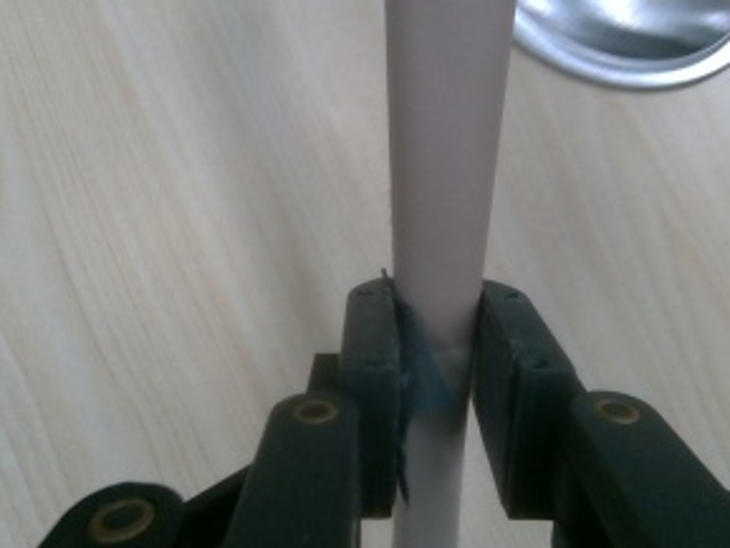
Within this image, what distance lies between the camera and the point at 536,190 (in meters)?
0.182

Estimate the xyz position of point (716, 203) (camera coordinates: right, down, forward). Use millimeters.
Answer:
(126, -25, 193)

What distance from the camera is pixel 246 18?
176 mm

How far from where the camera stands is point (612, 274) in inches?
7.17

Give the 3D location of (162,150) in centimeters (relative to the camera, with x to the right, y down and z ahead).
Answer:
(-6.0, -3.7, 16.6)

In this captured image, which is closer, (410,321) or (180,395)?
(410,321)

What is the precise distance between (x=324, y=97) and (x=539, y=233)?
8.2 centimetres

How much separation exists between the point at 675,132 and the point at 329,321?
14.2 cm

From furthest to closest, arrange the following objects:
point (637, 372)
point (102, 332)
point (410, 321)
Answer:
point (637, 372) > point (102, 332) > point (410, 321)

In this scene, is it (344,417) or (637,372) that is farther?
(637,372)

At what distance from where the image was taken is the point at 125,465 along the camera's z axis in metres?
0.151

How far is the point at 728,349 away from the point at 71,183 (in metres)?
0.218

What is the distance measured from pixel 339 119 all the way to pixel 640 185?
0.106 metres

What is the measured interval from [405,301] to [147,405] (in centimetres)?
9.8

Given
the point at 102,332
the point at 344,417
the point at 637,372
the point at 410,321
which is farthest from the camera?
the point at 637,372

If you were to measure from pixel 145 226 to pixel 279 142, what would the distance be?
0.047 meters

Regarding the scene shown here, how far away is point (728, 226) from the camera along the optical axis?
7.57 inches

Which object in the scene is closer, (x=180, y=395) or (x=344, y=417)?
(x=344, y=417)

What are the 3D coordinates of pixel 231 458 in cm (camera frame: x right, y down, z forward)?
(-3.8, 5.2, 15.5)

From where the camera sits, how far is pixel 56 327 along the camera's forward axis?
0.503 ft

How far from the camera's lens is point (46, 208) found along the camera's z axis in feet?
0.518

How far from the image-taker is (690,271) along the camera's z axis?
18.7cm

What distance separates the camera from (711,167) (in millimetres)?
195
